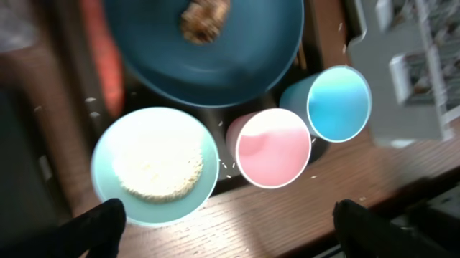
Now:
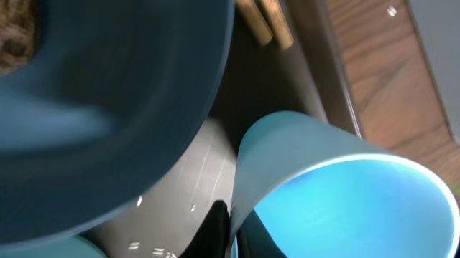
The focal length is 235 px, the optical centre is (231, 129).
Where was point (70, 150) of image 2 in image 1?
[203, 86]
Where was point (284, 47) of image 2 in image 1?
[301, 68]
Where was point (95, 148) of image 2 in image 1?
[215, 88]
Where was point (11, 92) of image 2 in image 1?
[190, 54]
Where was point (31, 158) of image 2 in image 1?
[186, 84]
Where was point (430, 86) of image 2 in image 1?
hidden
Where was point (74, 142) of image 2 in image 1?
[205, 83]
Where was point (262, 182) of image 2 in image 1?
[304, 92]
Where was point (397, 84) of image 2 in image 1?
hidden
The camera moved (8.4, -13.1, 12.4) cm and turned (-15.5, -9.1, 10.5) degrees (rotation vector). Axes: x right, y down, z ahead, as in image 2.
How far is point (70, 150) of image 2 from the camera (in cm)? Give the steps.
Same point in image 1: (203, 86)
Lens distortion: small
With the camera's turn undone = (203, 86) rotated by (15.5, 9.1, -10.5) degrees = (226, 19)
Parallax in x = 226 - 70 = 156 px
Pixels from centre = 226 - 231 = -5 px
Depth = (focal length · move right - pixels from centre · move ahead) / parallax = (235 · 8.4 - (-5) · 12.4) / 156 = (1974 - (-62)) / 156 = 2036 / 156 = 13.1 cm
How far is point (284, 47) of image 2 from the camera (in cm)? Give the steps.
Same point in image 1: (301, 68)
Lens distortion: small
With the camera's turn undone = (301, 68) rotated by (15.5, 9.1, -10.5) degrees = (335, -32)
Parallax in y = -32 - 47 = -79 px
Pixels from centre = -32 - 129 = -161 px
Depth = (focal length · move down - pixels from centre · move ahead) / parallax = (235 · (-13.1) - (-161) · 12.4) / (-79) = (-3078.5 - (-1996.4)) / (-79) = -1082.1 / (-79) = 13.7 cm
